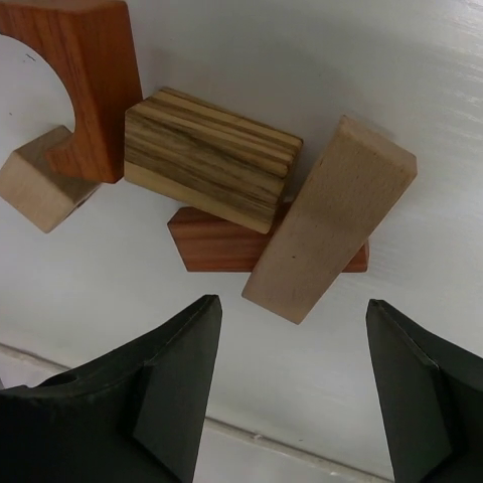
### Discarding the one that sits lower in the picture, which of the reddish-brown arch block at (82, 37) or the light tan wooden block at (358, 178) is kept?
The reddish-brown arch block.

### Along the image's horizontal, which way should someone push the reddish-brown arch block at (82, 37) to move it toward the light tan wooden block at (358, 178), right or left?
Right.

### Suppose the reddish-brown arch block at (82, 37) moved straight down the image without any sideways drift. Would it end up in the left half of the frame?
Yes.

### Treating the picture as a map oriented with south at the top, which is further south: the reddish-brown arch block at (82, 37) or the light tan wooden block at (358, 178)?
The reddish-brown arch block.

